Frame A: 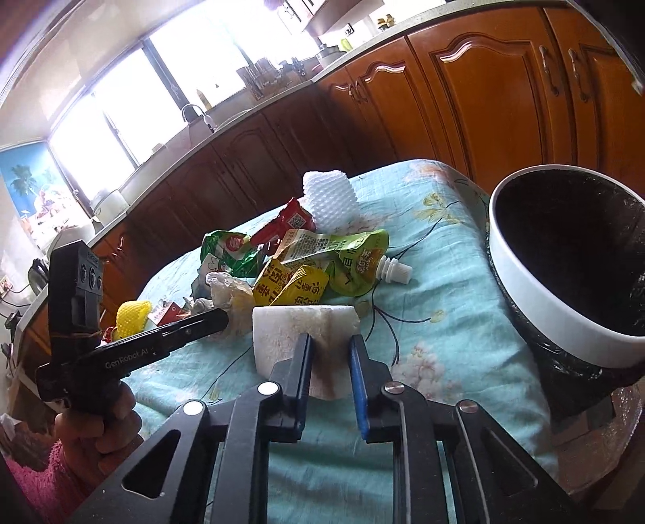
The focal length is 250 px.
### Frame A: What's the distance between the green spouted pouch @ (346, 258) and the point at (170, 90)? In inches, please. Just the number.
89.3

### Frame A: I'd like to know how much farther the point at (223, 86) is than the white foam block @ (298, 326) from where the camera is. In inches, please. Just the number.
48.6

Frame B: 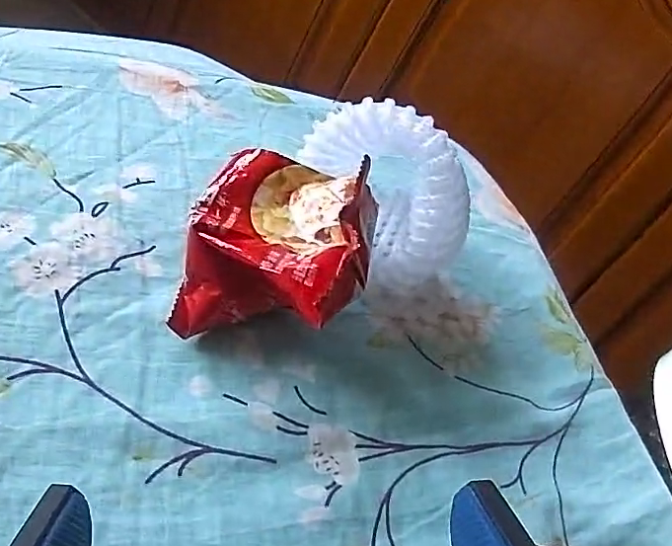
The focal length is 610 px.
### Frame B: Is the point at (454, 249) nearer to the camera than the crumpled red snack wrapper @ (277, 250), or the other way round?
crumpled red snack wrapper @ (277, 250)

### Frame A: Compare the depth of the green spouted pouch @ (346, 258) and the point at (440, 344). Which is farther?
green spouted pouch @ (346, 258)

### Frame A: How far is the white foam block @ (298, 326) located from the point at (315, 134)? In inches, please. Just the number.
58.7

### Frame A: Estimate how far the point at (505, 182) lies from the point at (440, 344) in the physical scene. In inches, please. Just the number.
6.1

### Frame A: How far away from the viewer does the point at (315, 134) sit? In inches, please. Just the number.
52.4

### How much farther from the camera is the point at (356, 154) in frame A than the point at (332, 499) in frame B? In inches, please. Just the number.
47.6

